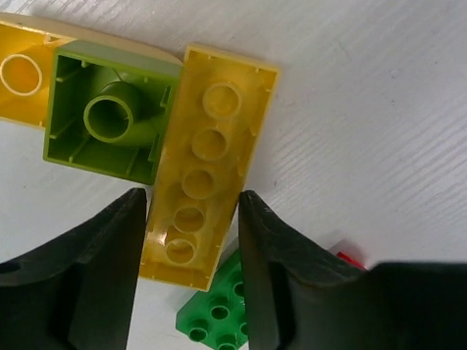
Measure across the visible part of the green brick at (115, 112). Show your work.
Physical size ≈ 3.3 cm
Endpoints: (49, 97), (166, 124)
Size in pixels = √((166 − 49)² + (124 − 97)²) = 120 px
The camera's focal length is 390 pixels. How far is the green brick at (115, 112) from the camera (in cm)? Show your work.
Distance from the camera = focal length × physical size / size in pixels = 390 × 3.3 / 120 = 10.7 cm
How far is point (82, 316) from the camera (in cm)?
8.0
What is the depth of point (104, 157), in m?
0.119
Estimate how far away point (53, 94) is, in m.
0.103
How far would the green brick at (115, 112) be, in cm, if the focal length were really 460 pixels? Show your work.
Distance from the camera = focal length × physical size / size in pixels = 460 × 3.3 / 120 = 12.7 cm
